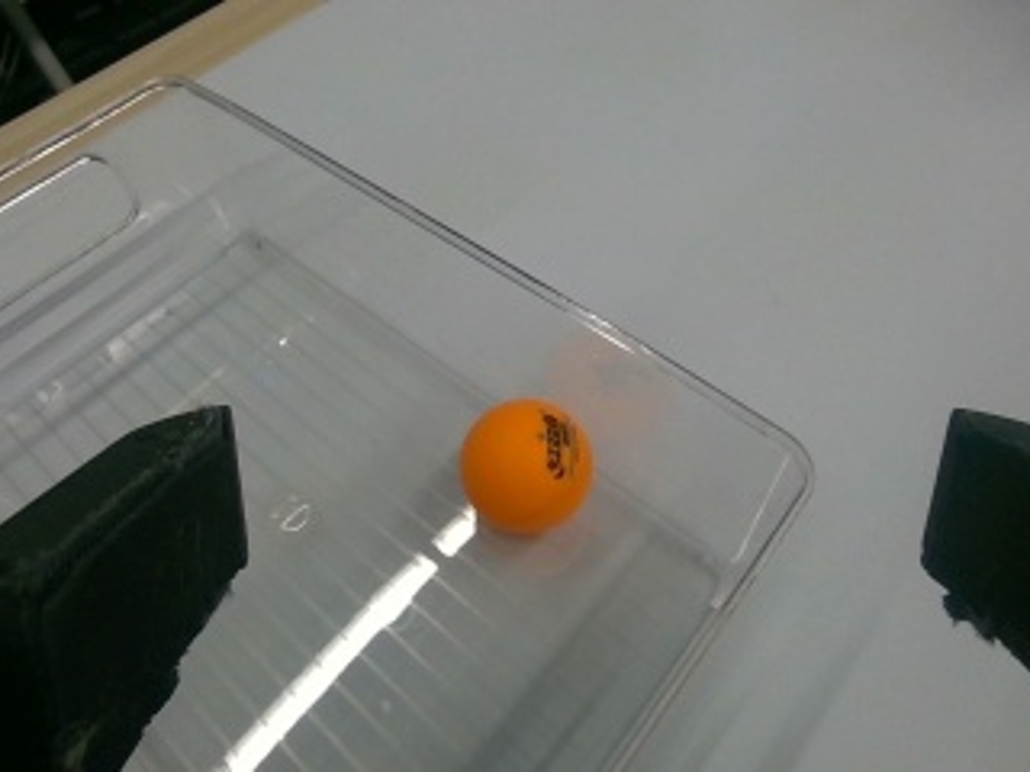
[request] Any idea how wide the orange ball at (523,451) is? Tell me briefly.
[reply] Measured across, the orange ball at (523,451) comes to 3.7 cm.
[request] What depth would a depth sensor at the camera report for the orange ball at (523,451)? Tell me briefly.
[reply] Along the camera's viewing axis, the orange ball at (523,451) is 19.8 cm out.
